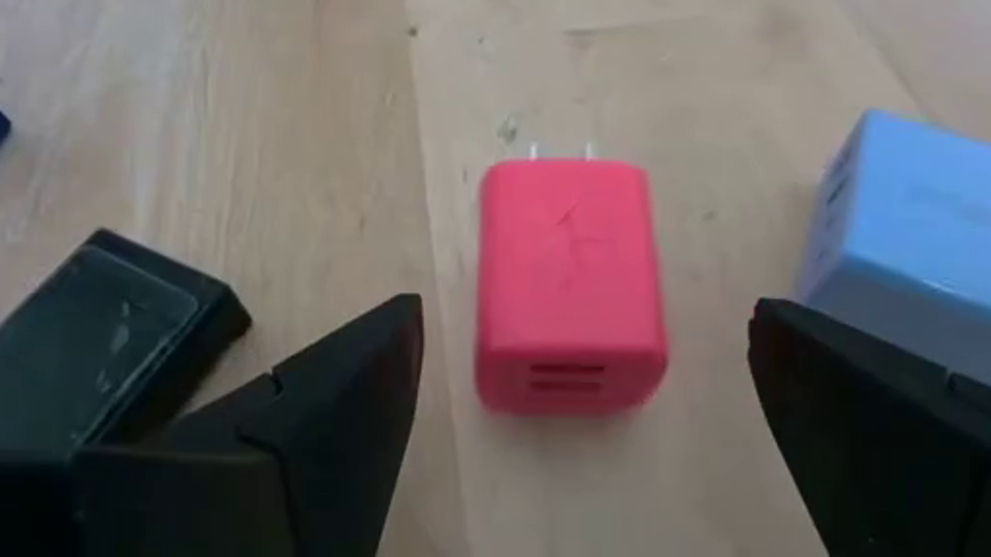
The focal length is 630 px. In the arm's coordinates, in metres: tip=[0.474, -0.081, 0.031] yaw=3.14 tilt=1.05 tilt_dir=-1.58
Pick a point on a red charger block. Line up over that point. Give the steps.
Red charger block: pixel (572, 327)
Going straight down, the gripper lands at: (582, 318)
Offset right in the image ≈ -0.002 m
Offset up in the image ≈ -0.007 m
Image right, in the arm's axes = (cos(yaw), sin(yaw)) = (cos(3.14), sin(3.14)) = (-1.000, 0.002)
Image up, in the arm's axes = (-sin(yaw), cos(yaw)) = (-0.002, -1.000)
Move = offset right × image right + offset up × image up = -0.002 × (-1.000, 0.002) + (-0.007) × (-0.002, -1.000) = (0.002, 0.007) m
Goal = tip + move = (0.474, -0.081) + (0.002, 0.007) = (0.476, -0.074) m
Distance to move = √(0.002² + 0.007²) = 0.007 m
Lined up already (within 0.02 m)? 0.007 < 0.02, so yes
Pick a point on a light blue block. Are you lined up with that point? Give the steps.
Light blue block: pixel (974, 255)
Going straight down, the gripper lands at: (582, 318)
Offset right in the image ≈ 0.072 m
Offset up in the image ≈ 0.011 m
Image right, in the arm's axes = (cos(yaw), sin(yaw)) = (cos(3.14), sin(3.14)) = (-1.000, 0.002)
Image up, in the arm's axes = (-sin(yaw), cos(yaw)) = (-0.002, -1.000)
Move = offset right × image right + offset up × image up = 0.072 × (-1.000, 0.002) + 0.011 × (-0.002, -1.000) = (-0.072, -0.011) m
Goal = tip + move = (0.474, -0.081) + (-0.072, -0.011) = (0.402, -0.092) m
Distance to move = √((-0.072)² + (-0.011)²) = 0.073 m
Lined up (within 0.02 m)? 0.073 ≥ 0.02, so no
